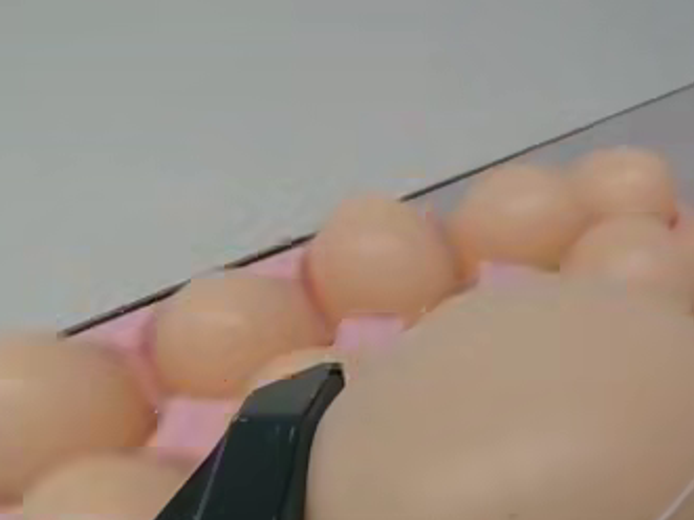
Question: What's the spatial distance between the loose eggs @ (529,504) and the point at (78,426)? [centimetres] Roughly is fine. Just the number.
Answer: 12

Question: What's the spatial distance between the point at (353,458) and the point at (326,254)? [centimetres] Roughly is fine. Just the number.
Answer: 15

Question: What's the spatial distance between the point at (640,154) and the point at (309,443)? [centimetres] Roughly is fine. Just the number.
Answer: 22

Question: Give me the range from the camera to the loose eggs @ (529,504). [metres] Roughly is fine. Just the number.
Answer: 0.06

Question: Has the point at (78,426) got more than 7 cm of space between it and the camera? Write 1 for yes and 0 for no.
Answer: 1

